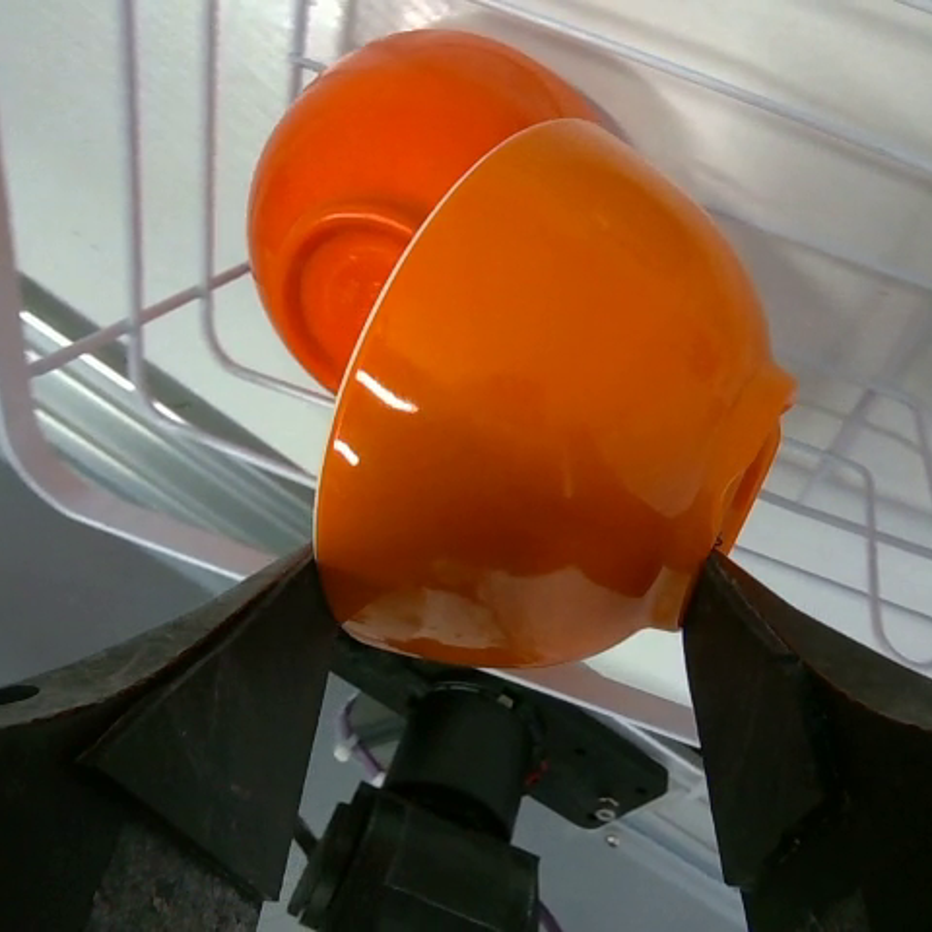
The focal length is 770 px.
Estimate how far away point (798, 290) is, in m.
0.237
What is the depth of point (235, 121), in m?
0.244
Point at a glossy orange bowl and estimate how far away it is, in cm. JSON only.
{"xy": [565, 397], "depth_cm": 11.3}
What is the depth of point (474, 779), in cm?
32.2
